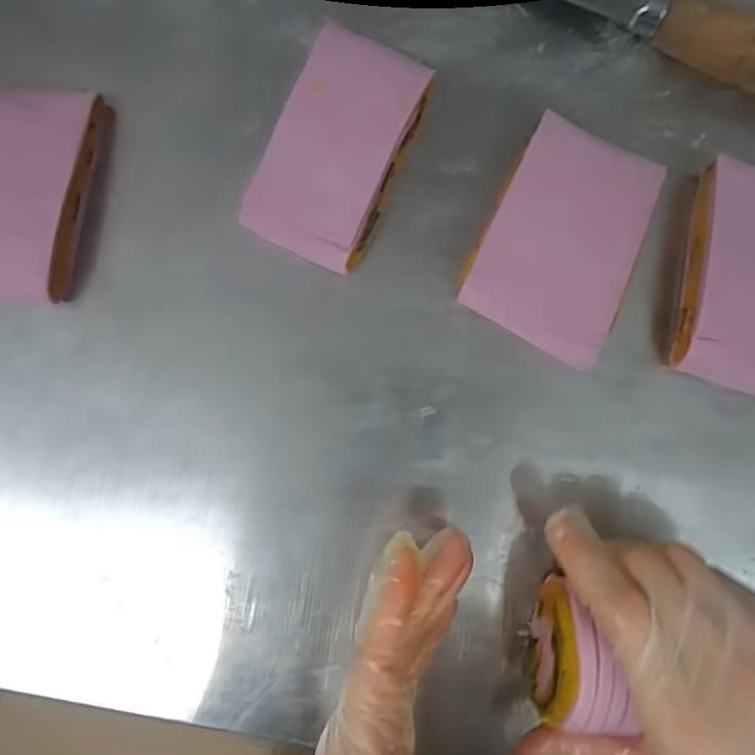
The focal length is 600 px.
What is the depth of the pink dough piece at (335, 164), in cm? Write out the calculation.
Endpoints: (381, 45), (291, 252)
Physical size ≈ 10.7 cm
Size in pixels = sqrt((381 - 291)^2 + (252 - 45)^2) = 226 px
Depth = focal length * physical size / size in pixels = 600 * 10.7 / 226 = 28.4 cm
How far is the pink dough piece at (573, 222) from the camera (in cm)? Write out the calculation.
Endpoints: (616, 146), (522, 339)
Physical size ≈ 10.1 cm
Size in pixels = sqrt((616 - 522)^2 + (339 - 146)^2) = 215 px
Depth = focal length * physical size / size in pixels = 600 * 10.1 / 215 = 28.2 cm
